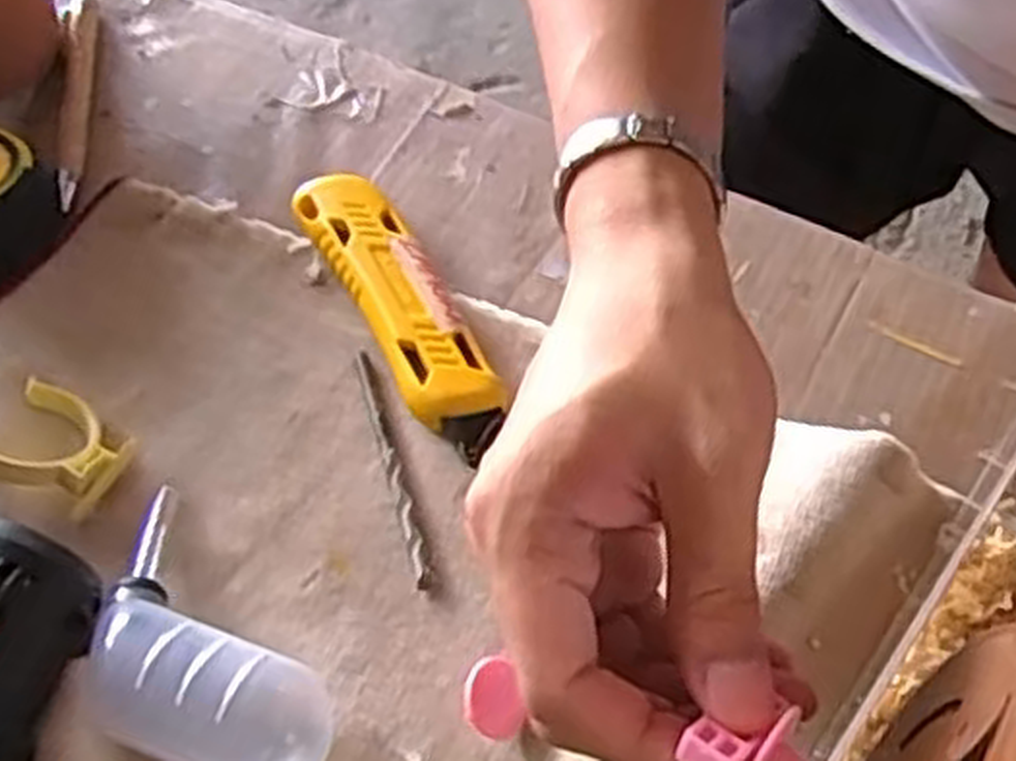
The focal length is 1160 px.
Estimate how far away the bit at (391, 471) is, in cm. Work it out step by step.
Edges: (361, 350), (429, 593)
Actual size ~ 8.6 cm
Apparent size = sqrt((429 - 361)**2 + (593 - 350)**2) = 252 px
Distance = focal length * actual size / apparent size = 1160 * 8.6 / 252 = 39.6 cm
